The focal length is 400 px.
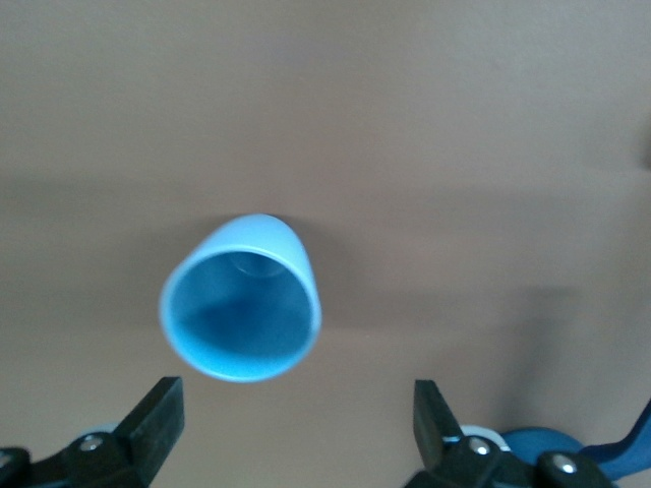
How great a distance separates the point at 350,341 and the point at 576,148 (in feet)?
0.739

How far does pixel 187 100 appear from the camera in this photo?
0.257m

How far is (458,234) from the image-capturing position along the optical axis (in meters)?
0.301

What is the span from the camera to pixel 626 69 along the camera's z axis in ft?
0.879

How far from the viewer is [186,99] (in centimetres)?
25.7

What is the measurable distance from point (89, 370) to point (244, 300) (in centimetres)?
16.0

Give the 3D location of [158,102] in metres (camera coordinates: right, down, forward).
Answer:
(-0.111, -0.094, 0.256)

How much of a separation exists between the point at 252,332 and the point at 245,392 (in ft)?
0.406

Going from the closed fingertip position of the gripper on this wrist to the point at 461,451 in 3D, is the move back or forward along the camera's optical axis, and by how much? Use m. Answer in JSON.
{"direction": "back", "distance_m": 0.062}

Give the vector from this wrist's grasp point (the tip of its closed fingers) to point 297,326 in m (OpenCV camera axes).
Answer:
(-0.007, -0.013, 0.062)

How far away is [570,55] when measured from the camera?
26.3cm

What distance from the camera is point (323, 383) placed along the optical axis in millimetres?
341

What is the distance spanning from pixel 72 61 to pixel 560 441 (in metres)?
0.493

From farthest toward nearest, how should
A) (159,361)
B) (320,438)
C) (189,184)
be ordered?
(320,438) → (159,361) → (189,184)

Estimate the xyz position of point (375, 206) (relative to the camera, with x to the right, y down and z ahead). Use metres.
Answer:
(0.035, -0.028, 0.290)

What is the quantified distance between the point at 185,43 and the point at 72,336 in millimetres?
238

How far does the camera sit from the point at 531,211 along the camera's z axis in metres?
0.299

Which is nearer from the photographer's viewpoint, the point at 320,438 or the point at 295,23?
the point at 295,23

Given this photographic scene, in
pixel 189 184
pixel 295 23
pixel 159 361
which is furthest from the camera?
pixel 159 361

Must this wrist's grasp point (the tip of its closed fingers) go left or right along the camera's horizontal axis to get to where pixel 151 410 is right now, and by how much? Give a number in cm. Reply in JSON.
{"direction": "left", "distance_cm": 4.5}

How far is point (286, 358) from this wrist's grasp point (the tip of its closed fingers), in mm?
50

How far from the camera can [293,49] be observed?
0.251 meters

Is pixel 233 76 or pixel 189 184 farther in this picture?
pixel 189 184

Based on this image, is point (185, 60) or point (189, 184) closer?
point (185, 60)

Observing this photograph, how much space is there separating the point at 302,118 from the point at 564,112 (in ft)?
0.604

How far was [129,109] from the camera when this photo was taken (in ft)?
0.842

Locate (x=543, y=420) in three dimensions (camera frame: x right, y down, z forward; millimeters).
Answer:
(206, 167, 372)
